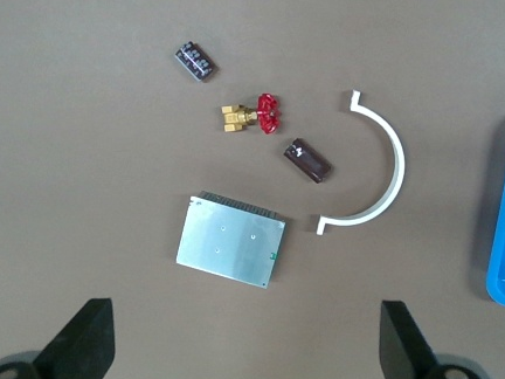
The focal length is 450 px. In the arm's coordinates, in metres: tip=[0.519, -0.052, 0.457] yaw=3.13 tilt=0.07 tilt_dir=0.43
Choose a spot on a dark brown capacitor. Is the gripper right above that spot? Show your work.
Dark brown capacitor: pixel (301, 153)
Going straight down, the gripper lands at: (288, 160)
Offset right in the image ~ 0.016 m
Offset up in the image ~ 0.009 m
Image right, in the arm's axes = (cos(yaw), sin(yaw)) = (cos(3.13), sin(3.13)) = (-1.000, 0.012)
Image up, in the arm's axes = (-sin(yaw), cos(yaw)) = (-0.012, -1.000)
Move = offset right * image right + offset up * image up = 0.016 * (-1.000, 0.012) + 0.009 * (-0.012, -1.000) = (-0.016, -0.009) m
Target = tip + move = (0.519, -0.052) + (-0.016, -0.009) = (0.503, -0.061) m
Distance to move = sqrt((-0.016)**2 + (-0.009)**2) = 0.018 m
Lined up (within 0.02 m)? 0.018 < 0.02, so yes
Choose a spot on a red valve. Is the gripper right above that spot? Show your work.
Red valve: pixel (267, 110)
Going straight down, the gripper lands at: (288, 160)
Offset right in the image ~ -0.026 m
Offset up in the image ~ 0.068 m
Image right, in the arm's axes = (cos(yaw), sin(yaw)) = (cos(3.13), sin(3.13)) = (-1.000, 0.012)
Image up, in the arm's axes = (-sin(yaw), cos(yaw)) = (-0.012, -1.000)
Move = offset right * image right + offset up * image up = -0.026 * (-1.000, 0.012) + 0.068 * (-0.012, -1.000) = (0.025, -0.068) m
Target = tip + move = (0.519, -0.052) + (0.025, -0.068) = (0.544, -0.120) m
Distance to move = sqrt(0.025**2 + (-0.068)**2) = 0.072 m
Lined up (within 0.02 m)? 0.072 >= 0.02, so no
